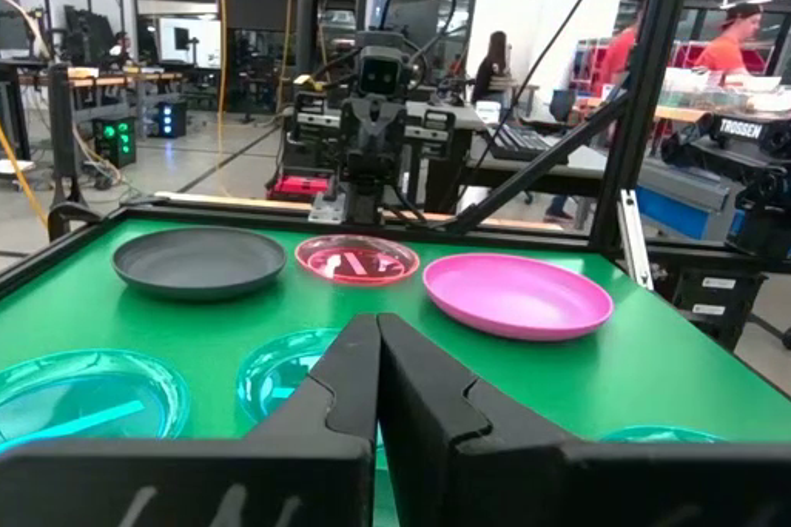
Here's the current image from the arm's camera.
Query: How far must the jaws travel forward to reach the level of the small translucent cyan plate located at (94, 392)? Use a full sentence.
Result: Projected onto the approach axis, the distance from the fingertips to the small translucent cyan plate located at (94, 392) comes to 0.205 m.
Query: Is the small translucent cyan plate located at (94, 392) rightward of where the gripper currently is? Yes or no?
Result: no
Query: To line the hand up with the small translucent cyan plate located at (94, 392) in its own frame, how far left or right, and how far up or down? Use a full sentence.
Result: In the end effector's frame, pointing the fingers straight at the small translucent cyan plate located at (94, 392) calls for a shift of 0.179 m left and 0.156 m down.
